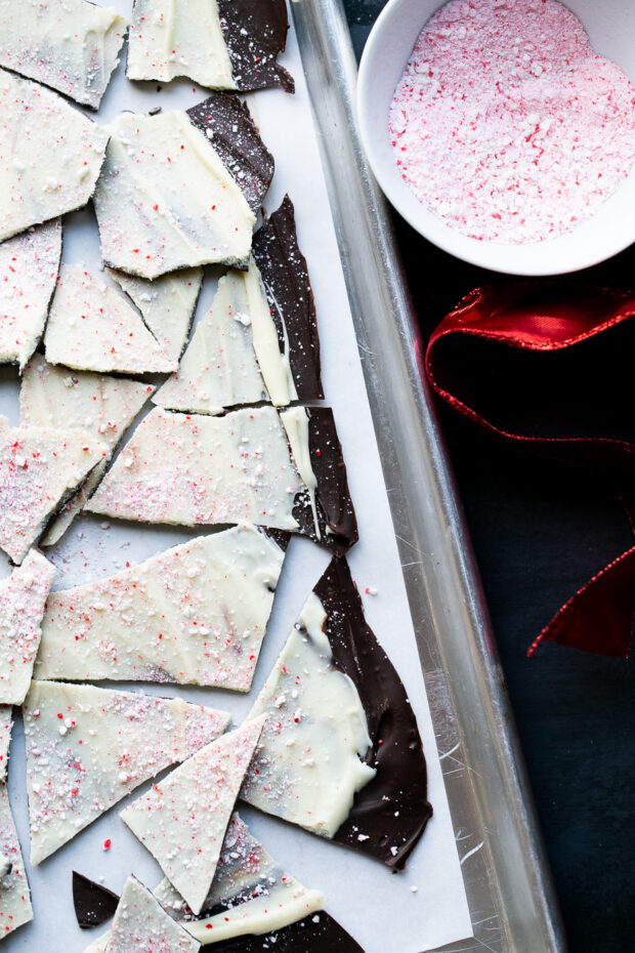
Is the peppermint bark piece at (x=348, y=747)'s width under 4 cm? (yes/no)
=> no
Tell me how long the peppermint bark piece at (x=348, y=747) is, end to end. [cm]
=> roughly 10.6 cm
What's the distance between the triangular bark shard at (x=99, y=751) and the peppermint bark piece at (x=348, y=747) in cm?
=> roughly 8.9 cm
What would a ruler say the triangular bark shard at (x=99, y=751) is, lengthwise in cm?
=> roughly 7.1 cm
